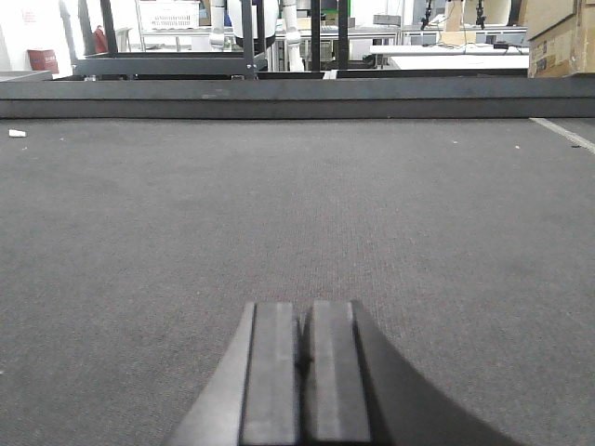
Prompt: What's the depth to pixel (x=328, y=222)?
Response: About 50.0 cm

Prompt: pixel (x=431, y=322) or pixel (x=332, y=177) nearer to camera
Response: Pixel (x=431, y=322)

Prompt: I wonder if pixel (x=24, y=105) is further away from the camera than pixel (x=430, y=236). (yes/no)
Response: Yes

Prompt: Could you estimate how far pixel (x=127, y=233) is from the camera?
Response: About 48.6 cm

Prompt: What is the distance between the camera and pixel (x=264, y=122)?
Response: About 93.6 cm

Prompt: Can you estimate how far pixel (x=430, y=236) is from pixel (x=127, y=233)?
Response: About 31.3 cm

Prompt: How far is pixel (x=332, y=177) located from pixel (x=264, y=122)?
Response: About 34.8 cm

